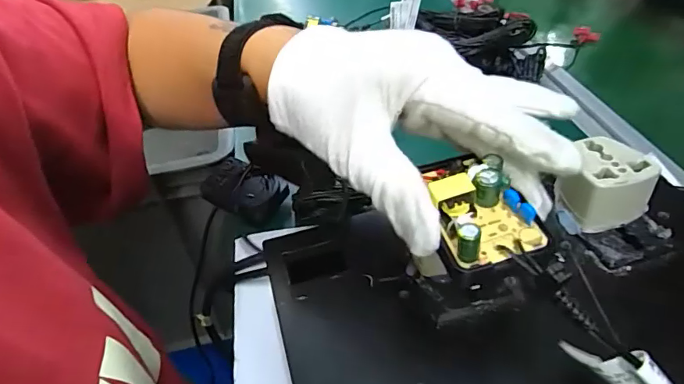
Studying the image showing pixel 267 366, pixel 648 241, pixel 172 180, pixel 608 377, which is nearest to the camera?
pixel 608 377

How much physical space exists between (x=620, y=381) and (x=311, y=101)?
6.15 inches

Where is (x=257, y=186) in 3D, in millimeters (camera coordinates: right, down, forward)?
(-64, -4, 354)

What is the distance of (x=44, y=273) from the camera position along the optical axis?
19.6 cm

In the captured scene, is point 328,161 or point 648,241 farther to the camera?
point 648,241

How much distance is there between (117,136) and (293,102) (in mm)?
141

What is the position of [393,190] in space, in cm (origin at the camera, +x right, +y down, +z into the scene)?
(2.1, -0.1, 18.9)

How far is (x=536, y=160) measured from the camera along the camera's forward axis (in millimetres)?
174

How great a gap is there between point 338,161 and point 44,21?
194mm

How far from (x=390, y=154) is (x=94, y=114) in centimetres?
19.0

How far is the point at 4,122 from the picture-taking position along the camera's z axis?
0.754ft

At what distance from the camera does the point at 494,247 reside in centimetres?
17.6

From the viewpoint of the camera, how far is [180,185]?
1.461 feet

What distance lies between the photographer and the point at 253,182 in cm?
35.6

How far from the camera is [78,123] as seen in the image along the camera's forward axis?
0.27 meters

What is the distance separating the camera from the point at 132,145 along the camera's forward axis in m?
0.30

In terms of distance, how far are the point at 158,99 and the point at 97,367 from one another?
0.19 meters

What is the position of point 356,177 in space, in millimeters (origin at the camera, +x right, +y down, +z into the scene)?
(6, -6, 200)

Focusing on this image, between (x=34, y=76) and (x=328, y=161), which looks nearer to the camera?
(x=328, y=161)

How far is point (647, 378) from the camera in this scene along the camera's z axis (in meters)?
0.15

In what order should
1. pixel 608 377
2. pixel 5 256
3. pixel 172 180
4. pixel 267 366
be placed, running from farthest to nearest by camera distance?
pixel 172 180
pixel 267 366
pixel 5 256
pixel 608 377

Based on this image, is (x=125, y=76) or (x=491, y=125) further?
(x=125, y=76)

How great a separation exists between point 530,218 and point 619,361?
0.06m
